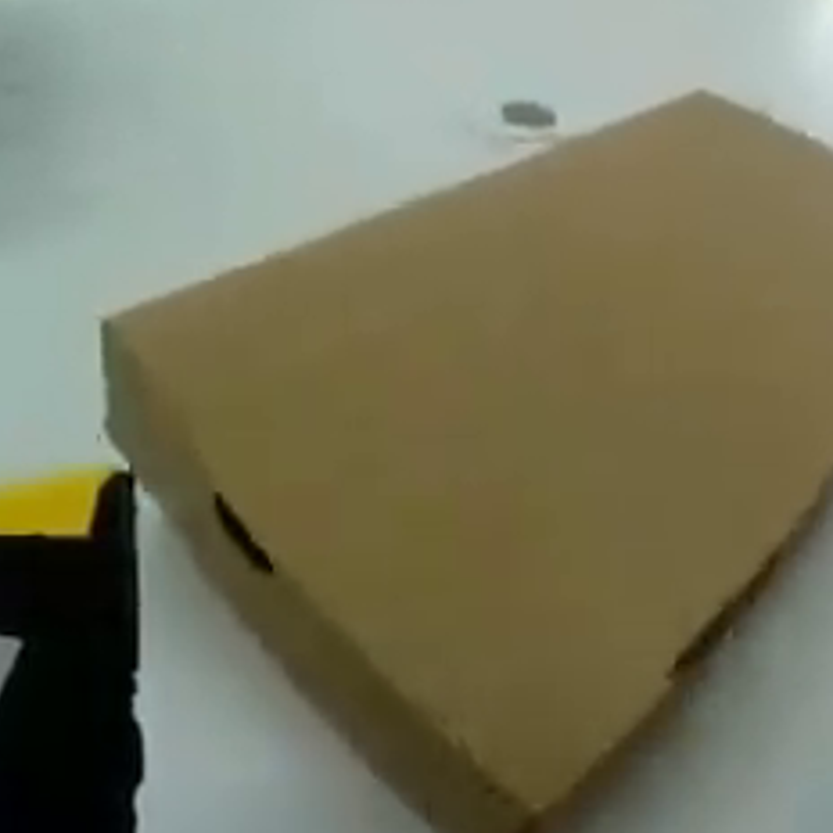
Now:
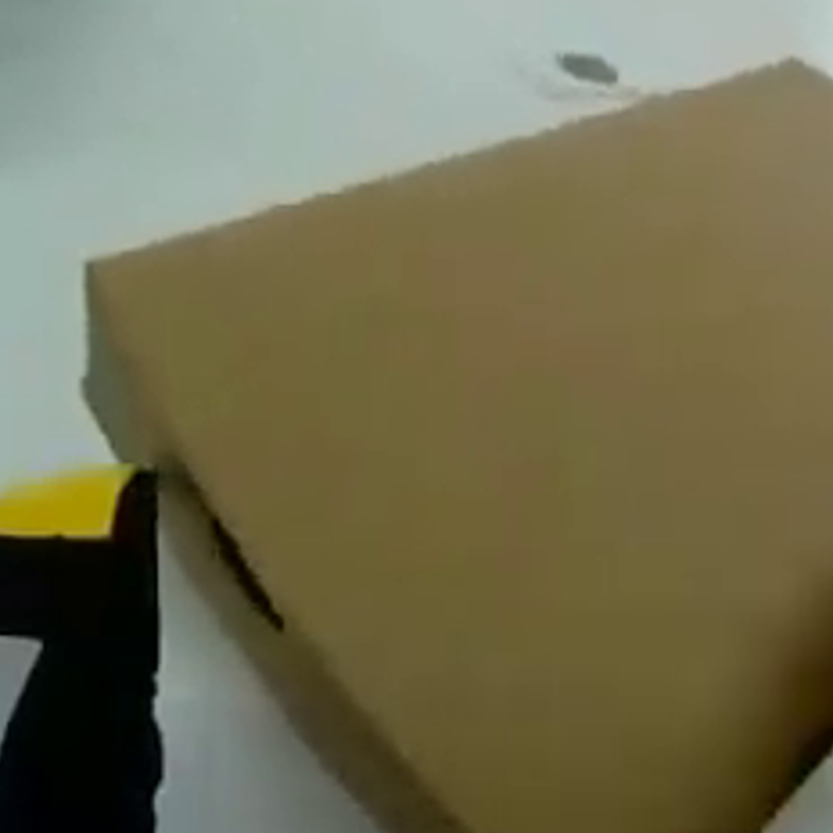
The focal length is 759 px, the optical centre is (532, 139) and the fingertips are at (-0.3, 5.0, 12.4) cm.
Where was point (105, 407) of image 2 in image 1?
[129, 446]
